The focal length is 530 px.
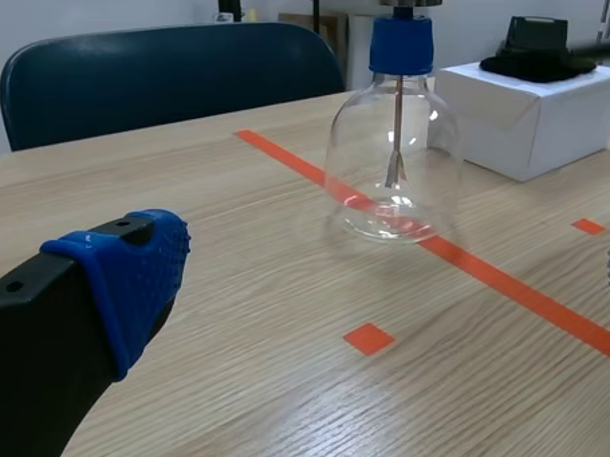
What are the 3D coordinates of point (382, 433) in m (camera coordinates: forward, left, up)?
(0.215, -0.032, -0.085)

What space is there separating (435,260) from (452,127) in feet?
0.292

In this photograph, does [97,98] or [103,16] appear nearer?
[97,98]

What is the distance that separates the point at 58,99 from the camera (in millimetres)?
563

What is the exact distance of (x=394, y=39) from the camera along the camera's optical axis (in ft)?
1.013

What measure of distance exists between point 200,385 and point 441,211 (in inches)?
7.85

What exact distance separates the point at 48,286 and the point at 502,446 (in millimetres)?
192

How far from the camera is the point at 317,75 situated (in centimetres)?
73.1

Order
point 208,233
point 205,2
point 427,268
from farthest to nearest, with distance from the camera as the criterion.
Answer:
point 205,2 → point 208,233 → point 427,268

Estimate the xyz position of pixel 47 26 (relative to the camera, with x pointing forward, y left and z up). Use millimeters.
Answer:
(1647, 767, 606)

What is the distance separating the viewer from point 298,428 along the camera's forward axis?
21.9 centimetres

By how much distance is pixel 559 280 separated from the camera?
311 millimetres

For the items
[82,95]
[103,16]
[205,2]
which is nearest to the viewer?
[82,95]

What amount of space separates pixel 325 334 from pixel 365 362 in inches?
1.12

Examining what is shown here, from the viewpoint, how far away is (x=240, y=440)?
215 mm

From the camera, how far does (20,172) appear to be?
456 mm

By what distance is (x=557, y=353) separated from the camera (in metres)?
0.255

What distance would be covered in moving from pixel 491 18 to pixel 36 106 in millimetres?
2433

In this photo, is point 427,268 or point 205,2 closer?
point 427,268

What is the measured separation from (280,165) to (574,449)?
33.2cm

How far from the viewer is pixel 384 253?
1.114 feet

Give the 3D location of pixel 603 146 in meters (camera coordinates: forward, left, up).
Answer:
(0.505, -0.299, 0.082)

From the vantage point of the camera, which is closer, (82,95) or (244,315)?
(244,315)
